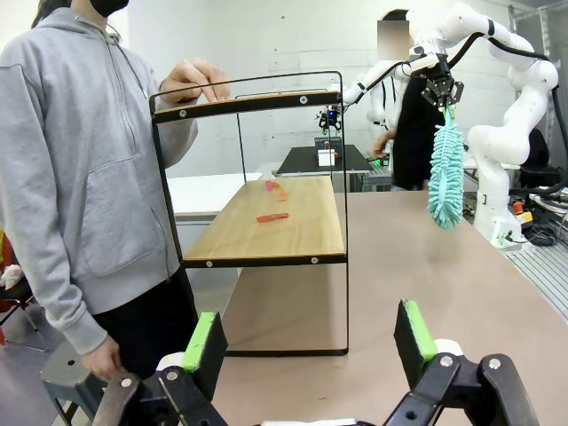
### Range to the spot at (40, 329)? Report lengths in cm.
Around 167.3 cm

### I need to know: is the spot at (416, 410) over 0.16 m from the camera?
No

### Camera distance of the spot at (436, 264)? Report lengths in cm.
Around 62.0 cm

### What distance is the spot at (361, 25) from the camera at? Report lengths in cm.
Around 312.4 cm

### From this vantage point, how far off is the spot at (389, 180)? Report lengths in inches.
Around 80.1 in

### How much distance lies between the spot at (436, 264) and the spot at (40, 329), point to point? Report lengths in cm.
Around 236.2 cm

